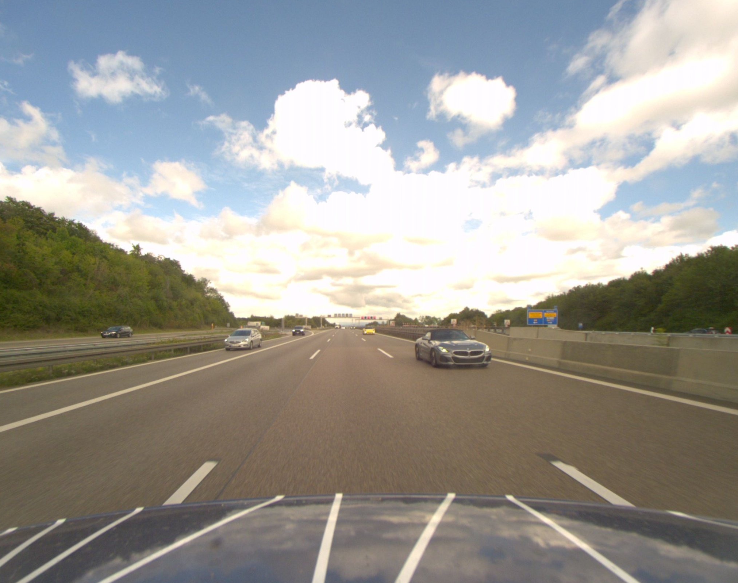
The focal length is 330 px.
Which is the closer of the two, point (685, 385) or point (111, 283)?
point (685, 385)

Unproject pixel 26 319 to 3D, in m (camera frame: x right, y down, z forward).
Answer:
(-37.58, 2.96, 32.79)

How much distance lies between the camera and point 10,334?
30.5 m

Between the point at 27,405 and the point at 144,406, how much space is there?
9.56ft

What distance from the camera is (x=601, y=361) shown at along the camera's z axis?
9.35m

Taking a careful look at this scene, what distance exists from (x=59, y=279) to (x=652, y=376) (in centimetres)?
6651

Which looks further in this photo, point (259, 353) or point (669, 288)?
point (669, 288)

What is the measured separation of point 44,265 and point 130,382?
4989 cm

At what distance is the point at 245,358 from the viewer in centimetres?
1643

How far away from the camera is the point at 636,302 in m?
83.2

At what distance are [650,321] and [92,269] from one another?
357 ft

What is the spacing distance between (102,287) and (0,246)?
22.1 metres

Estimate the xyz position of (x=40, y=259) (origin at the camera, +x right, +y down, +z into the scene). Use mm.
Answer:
(-44456, -4378, 41519)

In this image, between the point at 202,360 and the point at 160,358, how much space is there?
2744 mm

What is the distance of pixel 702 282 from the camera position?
6088cm

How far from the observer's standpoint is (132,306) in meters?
56.7

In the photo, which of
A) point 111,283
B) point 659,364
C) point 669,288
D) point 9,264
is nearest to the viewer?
point 659,364

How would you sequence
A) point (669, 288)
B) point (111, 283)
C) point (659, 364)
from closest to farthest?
point (659, 364), point (111, 283), point (669, 288)

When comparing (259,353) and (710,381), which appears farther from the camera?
(259,353)

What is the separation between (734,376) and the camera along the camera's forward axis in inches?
253

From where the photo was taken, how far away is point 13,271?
111 feet

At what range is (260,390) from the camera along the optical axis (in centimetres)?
820

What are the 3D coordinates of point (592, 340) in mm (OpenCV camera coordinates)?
(9085, 2120, 14473)
